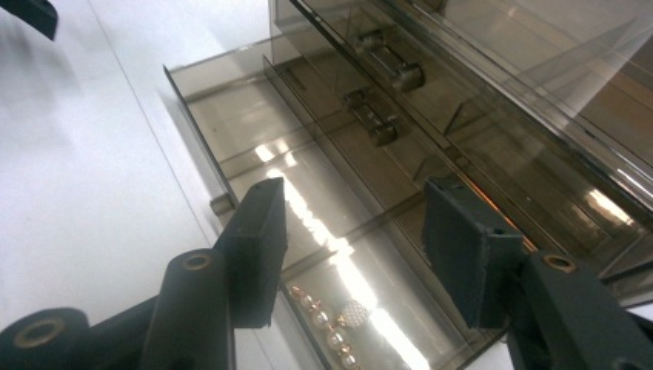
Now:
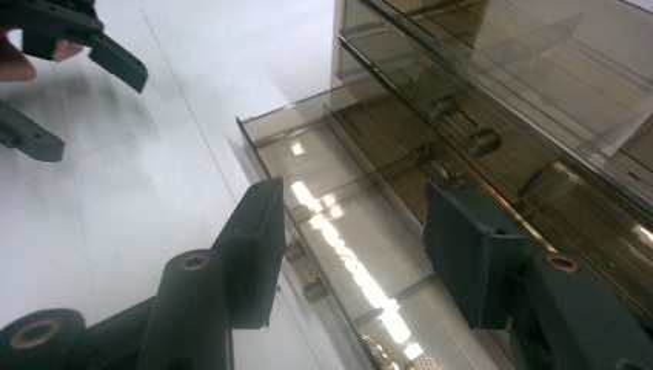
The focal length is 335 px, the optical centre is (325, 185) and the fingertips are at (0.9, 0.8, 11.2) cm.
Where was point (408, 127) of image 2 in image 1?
[343, 73]
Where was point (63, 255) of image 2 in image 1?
out of view
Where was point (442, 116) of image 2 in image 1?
[369, 52]
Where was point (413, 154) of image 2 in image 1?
[345, 99]
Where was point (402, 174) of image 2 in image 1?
[344, 128]
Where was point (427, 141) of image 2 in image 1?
[360, 85]
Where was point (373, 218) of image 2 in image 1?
[311, 171]
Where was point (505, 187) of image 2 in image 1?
[434, 128]
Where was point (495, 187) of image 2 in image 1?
[424, 129]
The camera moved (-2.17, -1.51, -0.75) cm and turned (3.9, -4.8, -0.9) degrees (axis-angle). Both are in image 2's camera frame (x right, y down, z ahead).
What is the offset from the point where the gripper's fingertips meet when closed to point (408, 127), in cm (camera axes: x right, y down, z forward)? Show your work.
Match in image 1: (343, 73)
Lens distortion: small
Corrected for the turn = (343, 73) rotated by (-3.9, 4.8, 0.9) degrees = (372, 98)
Shift in x = 372 - 408 = -36 px
Pixels from centre = 372 - 325 = 47 px
Depth = (focal length * move right - pixels from centre * move ahead) / shift = (335 * (-2.17) - 47 * (-0.75)) / (-36) = (-726.95 - (-35.25)) / (-36) = -691.7 / (-36) = 19.2 cm
Right of the camera = (x - centre x) * depth / focal length = (408 - 325) * 19.2 / 335 = 4.8 cm
Down from the camera = (y - centre y) * depth / focal length = (127 - 185) * 19.2 / 335 = -3.3 cm
Offset = (right, down, depth) - fingertips = (4.8, -3.3, 19.2) - (0.9, 0.8, 11.2) = (3.9, -4.1, 8.0) cm
Between the fingers? no
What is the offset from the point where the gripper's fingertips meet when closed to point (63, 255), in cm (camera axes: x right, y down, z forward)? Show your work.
Match in image 1: out of view, so can't triangulate
Depth by eye ~ 19.8 cm
Right of the camera = (x - centre x) * depth / focal length = (63 - 325) * 19.8 / 335 = -15.5 cm
Down from the camera = (y - centre y) * depth / focal length = (255 - 185) * 19.8 / 335 = 4.1 cm
Offset = (right, down, depth) - fingertips = (-15.5, 4.1, 19.8) - (0.9, 0.8, 11.2) = (-16.4, 3.3, 8.6) cm
Between the fingers? no
